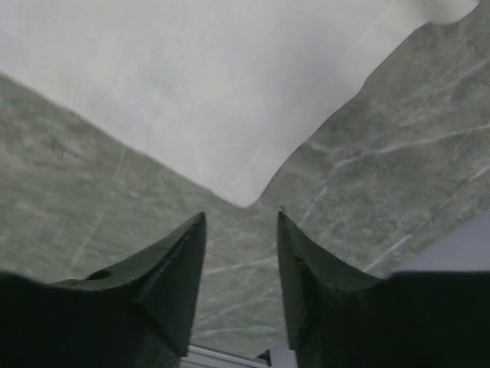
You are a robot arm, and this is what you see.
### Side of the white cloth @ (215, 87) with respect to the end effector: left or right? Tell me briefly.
Should be left.

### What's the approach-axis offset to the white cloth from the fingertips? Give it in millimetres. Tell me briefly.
99 millimetres along the approach axis.

